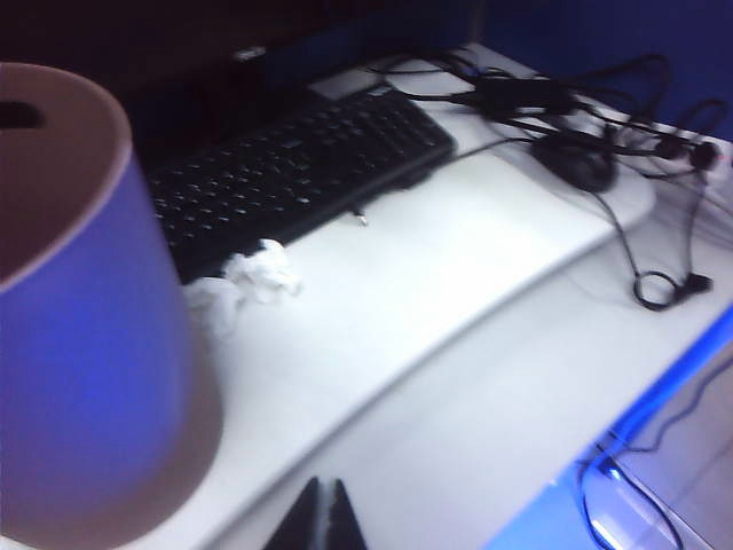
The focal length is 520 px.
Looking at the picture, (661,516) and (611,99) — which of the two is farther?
(661,516)

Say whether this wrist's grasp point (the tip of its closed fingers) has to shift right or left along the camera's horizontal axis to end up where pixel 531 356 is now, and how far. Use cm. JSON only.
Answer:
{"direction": "right", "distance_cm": 16.3}

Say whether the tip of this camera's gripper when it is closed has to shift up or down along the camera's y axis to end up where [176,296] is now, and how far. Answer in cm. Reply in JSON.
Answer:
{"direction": "up", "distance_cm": 2.7}

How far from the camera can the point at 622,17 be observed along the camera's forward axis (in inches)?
28.94

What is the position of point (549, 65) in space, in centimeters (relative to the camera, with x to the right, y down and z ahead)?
(28.7, -34.9, 86.7)

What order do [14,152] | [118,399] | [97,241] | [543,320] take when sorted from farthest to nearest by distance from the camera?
1. [543,320]
2. [14,152]
3. [118,399]
4. [97,241]

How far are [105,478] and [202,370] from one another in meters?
0.087

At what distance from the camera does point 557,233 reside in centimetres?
56.5

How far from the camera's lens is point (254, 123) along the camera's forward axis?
2.077 feet

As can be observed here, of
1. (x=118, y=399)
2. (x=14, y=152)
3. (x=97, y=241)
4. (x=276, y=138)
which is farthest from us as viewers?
(x=276, y=138)

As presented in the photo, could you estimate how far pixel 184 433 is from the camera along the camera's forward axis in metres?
0.340

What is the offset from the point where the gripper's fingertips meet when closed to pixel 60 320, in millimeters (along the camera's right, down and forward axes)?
(-116, -21, 112)

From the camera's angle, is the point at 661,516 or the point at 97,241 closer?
the point at 97,241

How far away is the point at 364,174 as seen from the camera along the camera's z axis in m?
0.595

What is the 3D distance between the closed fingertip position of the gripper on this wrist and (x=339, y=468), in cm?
36.8

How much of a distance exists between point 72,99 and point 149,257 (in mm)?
108

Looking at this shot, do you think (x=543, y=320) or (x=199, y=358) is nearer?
(x=199, y=358)

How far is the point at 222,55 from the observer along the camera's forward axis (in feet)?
1.681

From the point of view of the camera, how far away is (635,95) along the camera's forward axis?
2.545ft

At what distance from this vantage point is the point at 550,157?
24.07 inches

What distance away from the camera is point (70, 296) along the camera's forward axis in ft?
0.675

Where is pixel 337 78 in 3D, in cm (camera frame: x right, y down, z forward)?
(-5.8, -29.4, 77.5)

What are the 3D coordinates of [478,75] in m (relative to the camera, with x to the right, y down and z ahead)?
(0.156, -0.308, 0.798)

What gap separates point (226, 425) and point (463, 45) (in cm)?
79.1

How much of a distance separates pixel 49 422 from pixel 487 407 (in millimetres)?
354

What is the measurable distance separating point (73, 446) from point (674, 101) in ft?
2.668

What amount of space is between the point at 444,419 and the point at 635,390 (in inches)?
7.33
